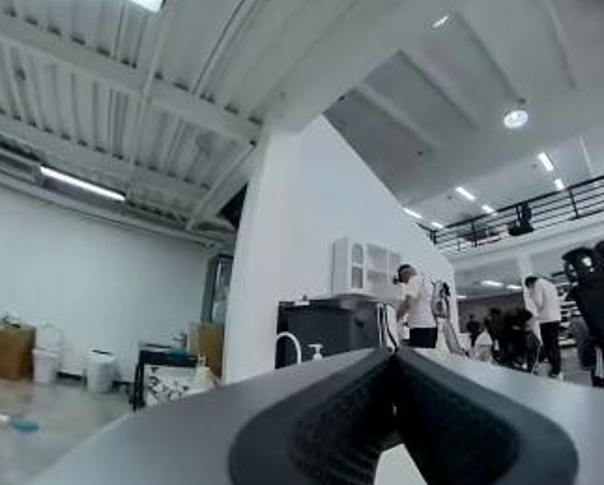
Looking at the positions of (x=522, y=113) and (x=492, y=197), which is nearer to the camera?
(x=522, y=113)

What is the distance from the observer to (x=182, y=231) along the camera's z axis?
15.439 feet

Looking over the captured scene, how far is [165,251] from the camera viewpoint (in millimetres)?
4723

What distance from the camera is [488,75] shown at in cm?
460.7

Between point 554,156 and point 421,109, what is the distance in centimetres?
391.1

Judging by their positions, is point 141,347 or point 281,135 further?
point 141,347

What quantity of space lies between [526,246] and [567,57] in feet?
14.233

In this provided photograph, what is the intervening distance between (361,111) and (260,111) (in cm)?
458.3

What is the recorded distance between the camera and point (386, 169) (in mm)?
8262

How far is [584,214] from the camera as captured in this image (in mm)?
3929

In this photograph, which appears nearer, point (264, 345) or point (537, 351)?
point (264, 345)

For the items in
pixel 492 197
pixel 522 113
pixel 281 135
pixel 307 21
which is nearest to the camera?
pixel 307 21

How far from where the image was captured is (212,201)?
3667 millimetres

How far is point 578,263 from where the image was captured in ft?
3.108

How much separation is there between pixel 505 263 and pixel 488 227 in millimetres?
1022

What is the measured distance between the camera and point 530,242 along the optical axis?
482.5 centimetres

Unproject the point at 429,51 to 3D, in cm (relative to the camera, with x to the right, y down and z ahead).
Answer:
(235.9, -388.8, 451.1)

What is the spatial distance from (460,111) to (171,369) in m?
7.320

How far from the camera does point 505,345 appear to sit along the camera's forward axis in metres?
3.316

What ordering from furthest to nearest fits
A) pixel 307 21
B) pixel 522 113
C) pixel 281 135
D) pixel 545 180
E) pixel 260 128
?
pixel 545 180
pixel 522 113
pixel 260 128
pixel 281 135
pixel 307 21

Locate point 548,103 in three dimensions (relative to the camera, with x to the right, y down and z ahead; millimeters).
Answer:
(5807, -3377, 4576)

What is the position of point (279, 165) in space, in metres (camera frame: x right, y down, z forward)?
(-0.177, -0.557, 2.077)

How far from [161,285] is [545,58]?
847.6cm
